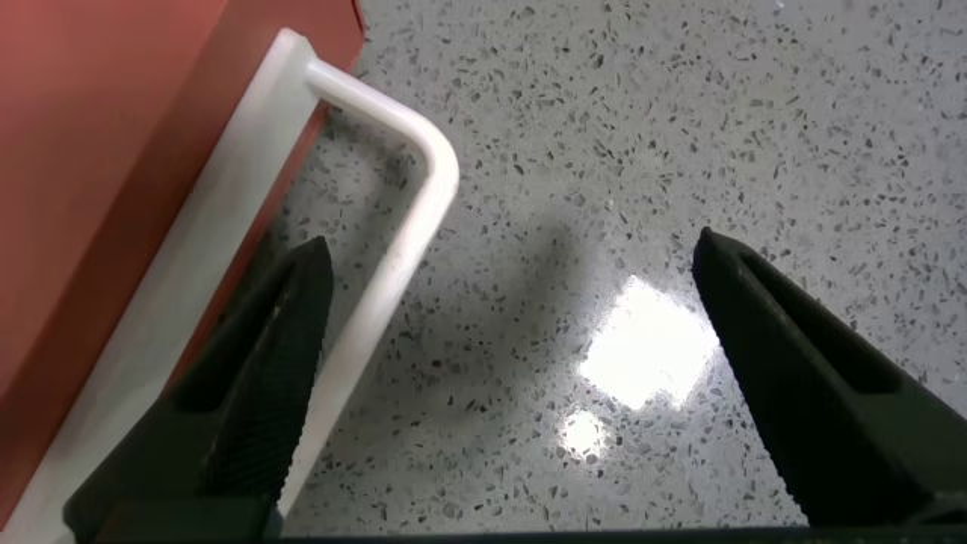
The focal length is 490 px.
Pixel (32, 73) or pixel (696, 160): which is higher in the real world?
pixel (32, 73)

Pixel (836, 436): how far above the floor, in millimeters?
around 100 millimeters

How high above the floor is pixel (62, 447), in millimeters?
around 57 millimeters

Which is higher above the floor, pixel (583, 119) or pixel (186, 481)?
pixel (186, 481)

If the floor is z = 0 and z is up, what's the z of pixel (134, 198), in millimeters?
around 71 millimeters

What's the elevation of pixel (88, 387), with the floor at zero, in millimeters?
around 57 millimeters

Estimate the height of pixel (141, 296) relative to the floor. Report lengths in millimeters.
around 57 millimeters

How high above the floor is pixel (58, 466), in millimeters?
around 56 millimeters

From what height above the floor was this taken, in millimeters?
around 174 millimeters

